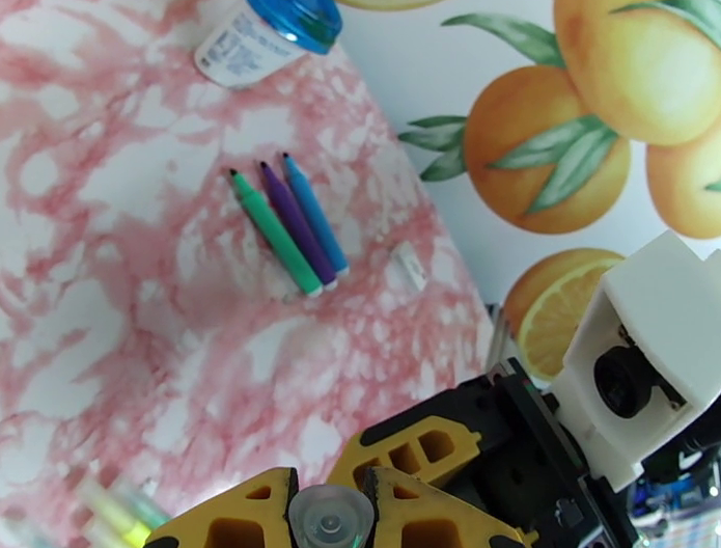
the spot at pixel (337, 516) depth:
7 cm
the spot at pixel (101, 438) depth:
19 cm
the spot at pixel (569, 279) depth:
67 cm
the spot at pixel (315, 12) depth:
30 cm
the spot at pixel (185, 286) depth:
27 cm
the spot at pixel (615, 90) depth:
50 cm
